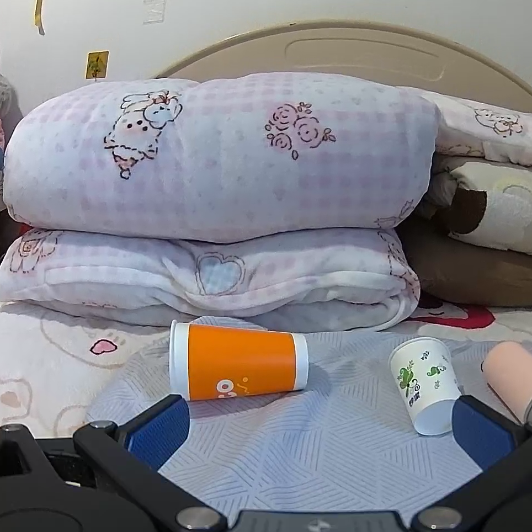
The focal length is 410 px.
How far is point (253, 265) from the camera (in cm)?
54.7
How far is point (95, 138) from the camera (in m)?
0.458
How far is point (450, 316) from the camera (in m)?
0.675
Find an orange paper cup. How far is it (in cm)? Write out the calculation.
Location: (214, 361)
Opposite edges: (169, 359), (307, 373)
Apparent span = sqrt((307 - 169)**2 + (373 - 359)**2) = 139 px
Actual span ~ 13.8 cm
Depth = focal length * actual span / apparent span = 410 * 13.8 / 139 = 40.7 cm
